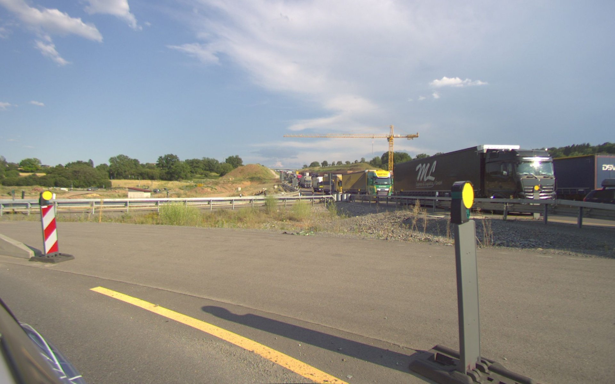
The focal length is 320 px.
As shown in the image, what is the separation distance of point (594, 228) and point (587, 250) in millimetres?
3372

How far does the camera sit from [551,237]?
29.6 ft

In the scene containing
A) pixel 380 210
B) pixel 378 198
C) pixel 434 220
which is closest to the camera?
pixel 434 220

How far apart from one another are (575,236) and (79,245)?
44.3 feet

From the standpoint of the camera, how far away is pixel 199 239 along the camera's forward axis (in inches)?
368

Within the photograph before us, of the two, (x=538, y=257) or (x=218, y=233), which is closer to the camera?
(x=538, y=257)

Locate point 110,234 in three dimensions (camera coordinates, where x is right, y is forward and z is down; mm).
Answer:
(-6315, 10503, 1386)

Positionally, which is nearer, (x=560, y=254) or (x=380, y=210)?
(x=560, y=254)

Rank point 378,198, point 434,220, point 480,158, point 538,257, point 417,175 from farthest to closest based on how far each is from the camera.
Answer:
point 378,198, point 417,175, point 480,158, point 434,220, point 538,257

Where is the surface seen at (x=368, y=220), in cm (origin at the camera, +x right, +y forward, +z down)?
(402, 1968, 179)

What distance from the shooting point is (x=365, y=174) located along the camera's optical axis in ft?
140

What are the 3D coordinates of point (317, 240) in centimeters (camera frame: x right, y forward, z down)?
(42, 877, 131)

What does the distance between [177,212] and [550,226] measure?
15.6 metres

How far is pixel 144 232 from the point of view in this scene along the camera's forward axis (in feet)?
35.6

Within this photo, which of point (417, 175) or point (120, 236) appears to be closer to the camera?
point (120, 236)

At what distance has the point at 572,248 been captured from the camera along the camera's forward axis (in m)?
7.28

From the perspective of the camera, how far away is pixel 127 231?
434 inches

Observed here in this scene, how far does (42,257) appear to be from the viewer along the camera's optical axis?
7.01 metres

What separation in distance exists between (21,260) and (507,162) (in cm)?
2059

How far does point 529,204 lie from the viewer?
12787 millimetres

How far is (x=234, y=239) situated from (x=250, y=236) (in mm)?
516

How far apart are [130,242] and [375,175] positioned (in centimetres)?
3414

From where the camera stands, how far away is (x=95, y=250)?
7996 millimetres
